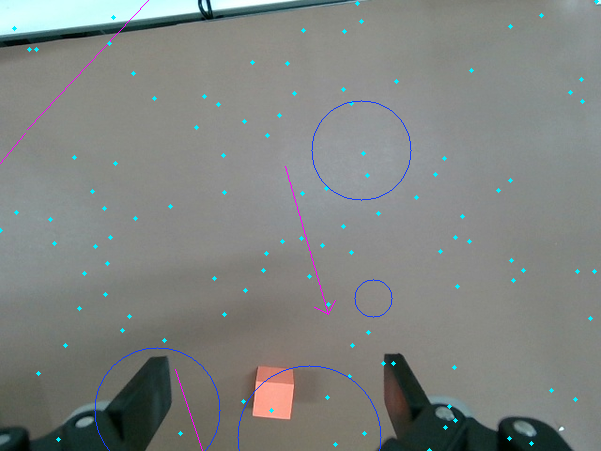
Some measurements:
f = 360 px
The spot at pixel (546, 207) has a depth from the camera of 64.8 cm.
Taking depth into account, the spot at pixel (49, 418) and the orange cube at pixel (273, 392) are 40.7 cm apart.
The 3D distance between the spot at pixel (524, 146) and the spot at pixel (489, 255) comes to 20.3 cm.
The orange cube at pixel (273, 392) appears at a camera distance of 59.4 cm.
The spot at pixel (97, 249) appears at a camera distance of 62.5 cm.
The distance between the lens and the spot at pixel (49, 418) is 63.5 cm.
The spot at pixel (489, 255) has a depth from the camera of 65.0 cm.
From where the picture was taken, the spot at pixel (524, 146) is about 64.1 cm away.
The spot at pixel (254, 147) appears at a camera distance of 62.6 cm.
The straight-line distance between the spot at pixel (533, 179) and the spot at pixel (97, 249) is 77.9 cm.
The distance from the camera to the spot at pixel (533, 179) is 64.5 cm.
